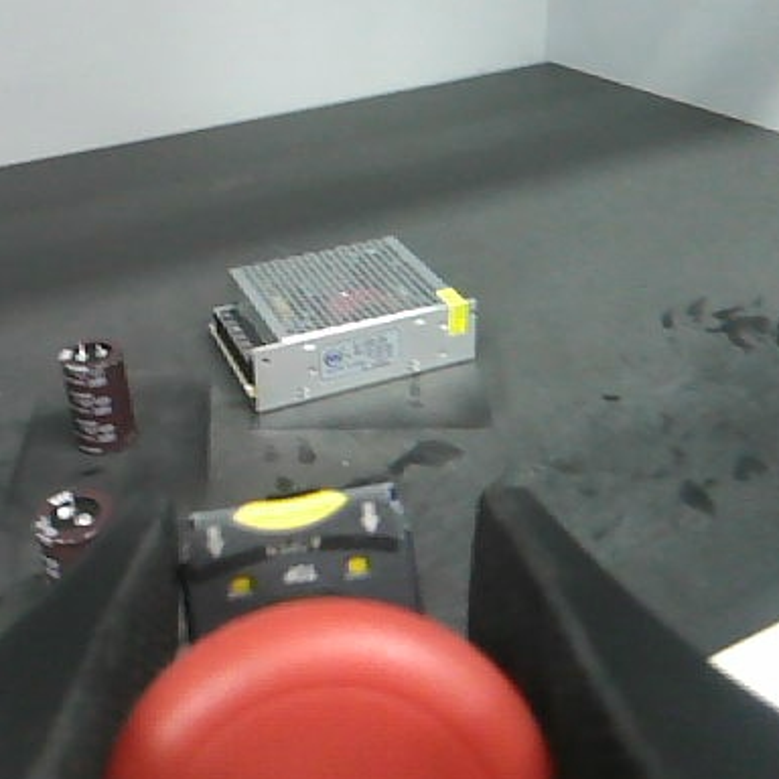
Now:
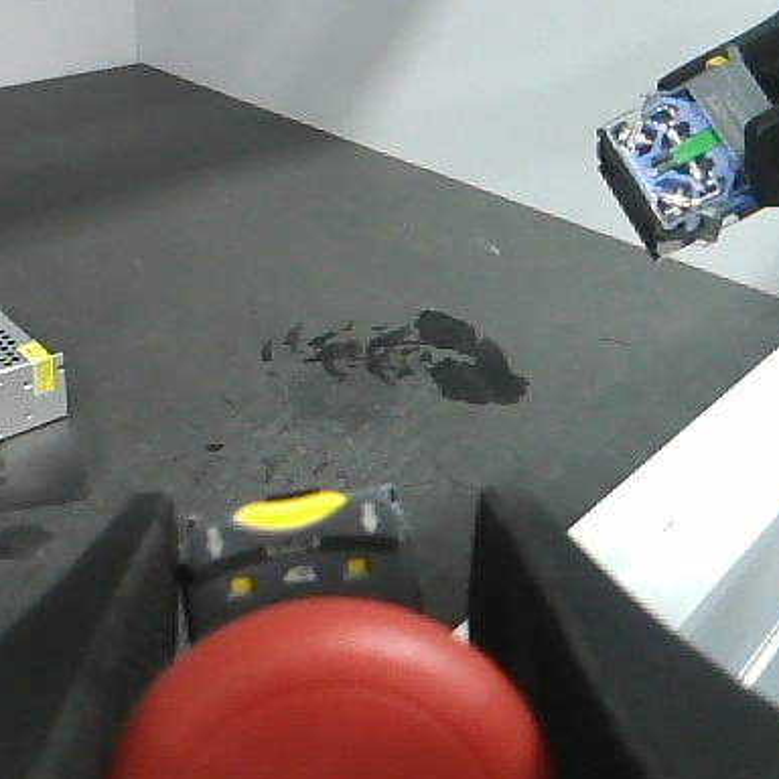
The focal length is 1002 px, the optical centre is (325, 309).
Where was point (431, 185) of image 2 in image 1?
out of view
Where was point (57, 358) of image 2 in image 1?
[471, 303]
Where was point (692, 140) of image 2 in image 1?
moved
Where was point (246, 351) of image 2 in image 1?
[647, 318]
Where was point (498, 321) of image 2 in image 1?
out of view
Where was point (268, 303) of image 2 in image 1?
[671, 276]
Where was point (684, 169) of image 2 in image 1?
moved
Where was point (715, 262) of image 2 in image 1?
out of view
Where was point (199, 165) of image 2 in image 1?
[604, 151]
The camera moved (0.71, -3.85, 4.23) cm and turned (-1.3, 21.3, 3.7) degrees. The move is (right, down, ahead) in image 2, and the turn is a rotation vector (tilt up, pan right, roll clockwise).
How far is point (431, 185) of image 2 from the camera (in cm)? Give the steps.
Same point in image 1: out of view, so can't triangulate
Estimated depth ~ 83.5 cm
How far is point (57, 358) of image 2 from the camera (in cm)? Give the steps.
Same point in image 1: (471, 303)
Lens distortion: small
Without the rotation = (471, 303) rotated by (1.3, -21.3, -3.7) degrees = (92, 282)
Shift in y = 282 - 358 = -76 px
Pixels from centre = 282 - 309 = -27 px
Depth = (focal length * move down - pixels from centre * move ahead) / shift = (1002 * (-3.85) - (-27) * 4.23) / (-76) = (-3857.7 - (-114.21)) / (-76) = -3743.49 / (-76) = 49.3 cm
